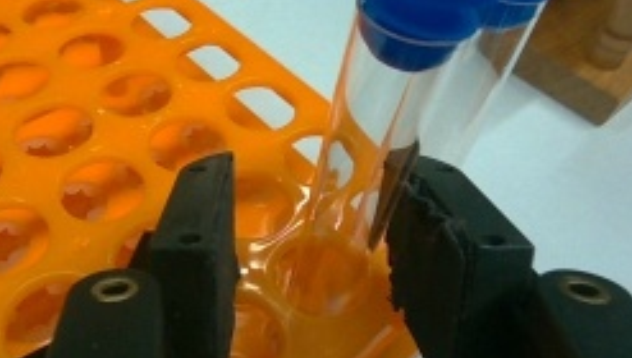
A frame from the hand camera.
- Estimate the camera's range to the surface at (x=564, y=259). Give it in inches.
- Around 7.3 inches.
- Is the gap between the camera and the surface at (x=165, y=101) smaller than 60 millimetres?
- No.
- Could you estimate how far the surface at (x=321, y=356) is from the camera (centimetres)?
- Around 10.0 centimetres.
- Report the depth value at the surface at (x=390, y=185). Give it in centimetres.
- Around 8.0 centimetres.
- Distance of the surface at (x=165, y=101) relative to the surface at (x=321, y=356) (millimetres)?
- Around 76 millimetres.
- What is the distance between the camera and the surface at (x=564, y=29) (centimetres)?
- Around 24.9 centimetres.
